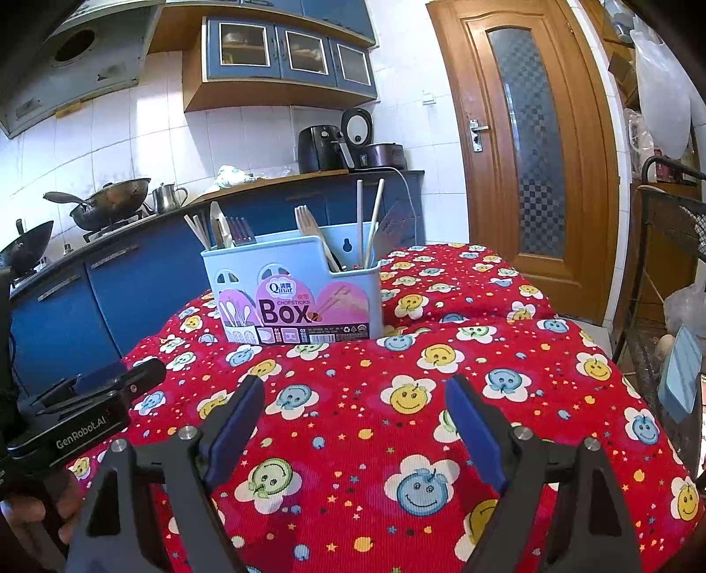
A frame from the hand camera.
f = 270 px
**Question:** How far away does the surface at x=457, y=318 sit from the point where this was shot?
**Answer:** 298 mm

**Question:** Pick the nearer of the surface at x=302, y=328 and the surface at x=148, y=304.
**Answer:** the surface at x=302, y=328

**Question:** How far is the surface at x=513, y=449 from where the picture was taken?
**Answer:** 63 mm

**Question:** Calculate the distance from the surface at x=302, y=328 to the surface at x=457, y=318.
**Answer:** 174 mm

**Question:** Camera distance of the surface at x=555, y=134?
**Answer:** 824 mm

